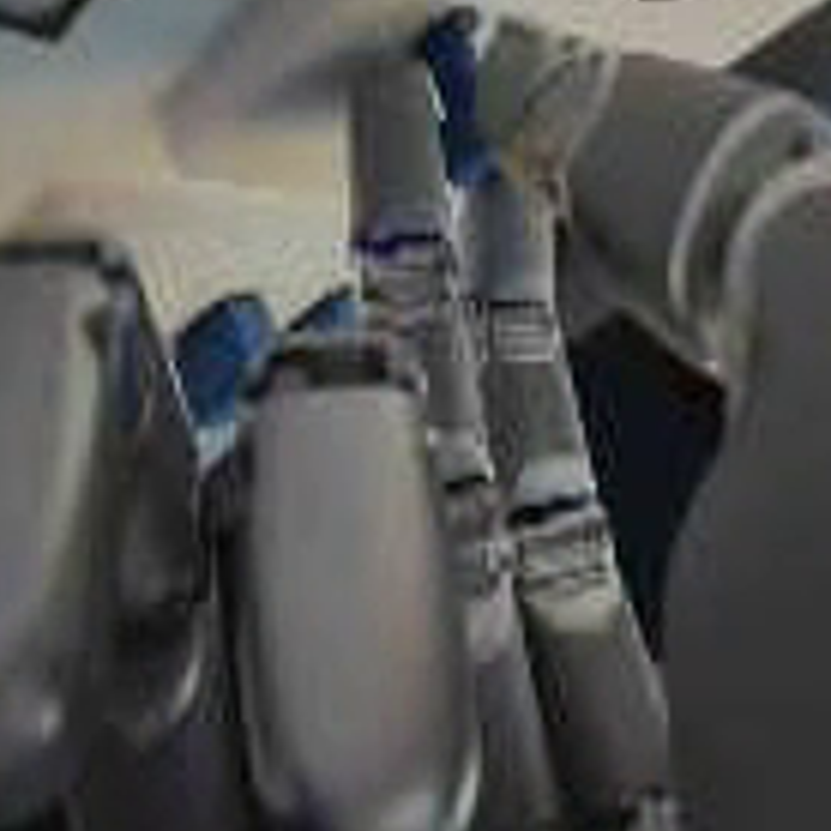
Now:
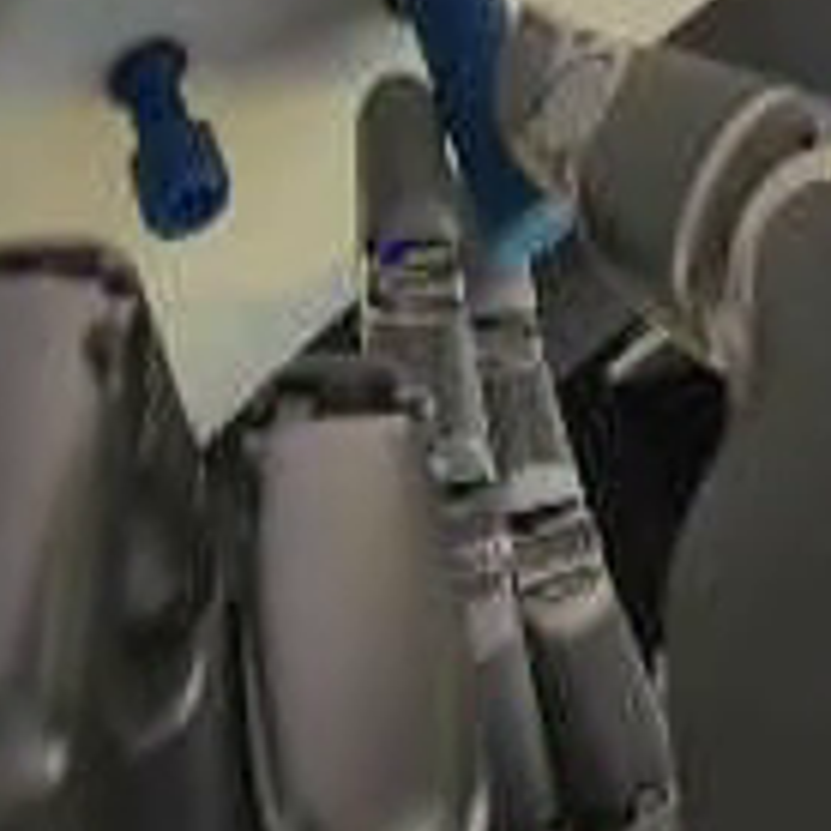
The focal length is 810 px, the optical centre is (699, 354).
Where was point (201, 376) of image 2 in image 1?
hidden
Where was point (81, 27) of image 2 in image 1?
out of view
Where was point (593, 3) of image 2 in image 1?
out of view
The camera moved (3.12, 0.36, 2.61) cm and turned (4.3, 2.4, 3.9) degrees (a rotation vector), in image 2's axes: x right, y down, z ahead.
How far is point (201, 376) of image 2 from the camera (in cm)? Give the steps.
In image 1: hidden, so can't triangulate
Depth by eye: about 20.1 cm
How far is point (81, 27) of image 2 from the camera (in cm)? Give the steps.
In image 1: out of view, so can't triangulate
Depth by eye: about 8.4 cm
